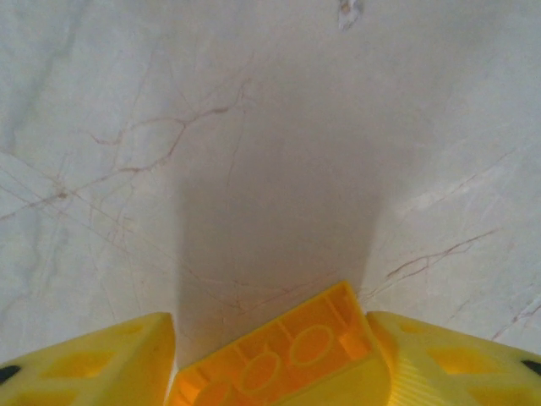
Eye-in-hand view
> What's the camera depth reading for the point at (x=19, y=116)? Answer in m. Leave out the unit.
0.086
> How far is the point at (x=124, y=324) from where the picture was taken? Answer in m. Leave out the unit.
0.081
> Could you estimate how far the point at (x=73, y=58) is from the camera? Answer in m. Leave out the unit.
0.082
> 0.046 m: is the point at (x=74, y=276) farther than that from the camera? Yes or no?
Yes
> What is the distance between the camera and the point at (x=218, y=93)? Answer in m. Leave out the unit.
0.083
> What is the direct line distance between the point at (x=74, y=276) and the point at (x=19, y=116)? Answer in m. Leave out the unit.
0.047
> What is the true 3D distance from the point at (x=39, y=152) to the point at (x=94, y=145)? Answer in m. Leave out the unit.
0.015
